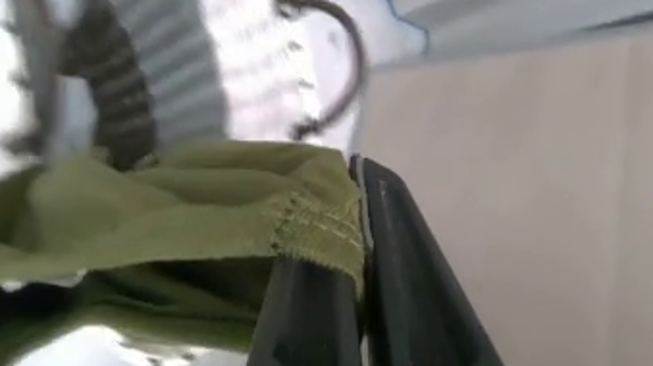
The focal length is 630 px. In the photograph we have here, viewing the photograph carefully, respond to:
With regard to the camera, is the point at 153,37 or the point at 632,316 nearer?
the point at 153,37

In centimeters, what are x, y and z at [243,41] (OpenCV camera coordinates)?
(-9.5, -15.9, 69.6)

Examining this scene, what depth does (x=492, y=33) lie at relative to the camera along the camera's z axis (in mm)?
1507

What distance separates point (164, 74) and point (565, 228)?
0.701 m

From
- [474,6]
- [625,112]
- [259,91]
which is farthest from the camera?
[474,6]

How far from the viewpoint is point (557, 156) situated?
1.129 metres

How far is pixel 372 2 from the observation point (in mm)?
1537

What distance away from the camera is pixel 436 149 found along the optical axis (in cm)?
127.8

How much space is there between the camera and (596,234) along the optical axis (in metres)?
1.036

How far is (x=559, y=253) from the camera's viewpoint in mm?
1050

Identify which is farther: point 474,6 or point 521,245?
point 474,6

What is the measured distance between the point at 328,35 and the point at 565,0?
20.29 inches

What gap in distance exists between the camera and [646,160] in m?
1.046

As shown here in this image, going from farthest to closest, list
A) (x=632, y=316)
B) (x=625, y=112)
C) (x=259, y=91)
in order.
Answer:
(x=625, y=112) > (x=632, y=316) > (x=259, y=91)

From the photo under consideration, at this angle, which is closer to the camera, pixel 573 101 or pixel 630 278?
pixel 630 278

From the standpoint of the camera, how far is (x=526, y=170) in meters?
1.148

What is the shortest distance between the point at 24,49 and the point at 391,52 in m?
1.263

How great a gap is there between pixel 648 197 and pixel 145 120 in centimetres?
79.2

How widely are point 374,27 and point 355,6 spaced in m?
0.080

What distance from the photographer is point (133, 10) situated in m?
0.788

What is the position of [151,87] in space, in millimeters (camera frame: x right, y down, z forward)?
(-238, -129, 826)

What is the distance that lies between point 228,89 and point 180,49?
9.2cm

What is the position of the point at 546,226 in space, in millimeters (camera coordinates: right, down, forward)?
(373, 74, 1083)
